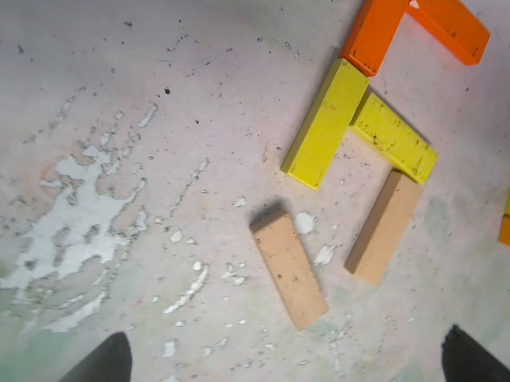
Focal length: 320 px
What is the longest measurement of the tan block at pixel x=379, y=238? Approx. 8.9 centimeters
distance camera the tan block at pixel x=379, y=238 Approx. 26.6 centimeters
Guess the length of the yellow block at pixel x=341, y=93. Approx. 8.9 centimeters
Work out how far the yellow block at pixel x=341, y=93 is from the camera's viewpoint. Approx. 23.3 centimeters
